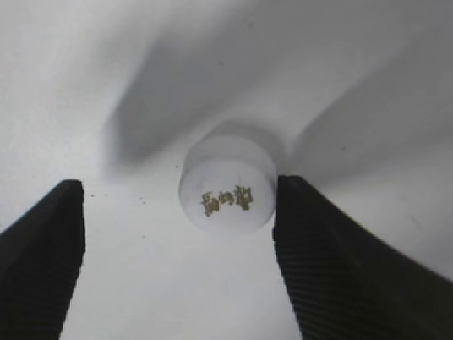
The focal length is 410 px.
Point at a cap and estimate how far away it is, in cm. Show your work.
Pixel: (229, 188)
Edge pixels: (225, 233), (230, 134)
Size in pixels = sqrt((230 - 225)^2 + (233 - 134)^2) = 99 px
Physical size: about 2.6 cm
Distance = focal length * physical size / size in pixels = 410 * 2.6 / 99 = 10.8 cm
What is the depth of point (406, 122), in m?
0.100
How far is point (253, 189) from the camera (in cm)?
10.3
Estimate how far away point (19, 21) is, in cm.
10.6
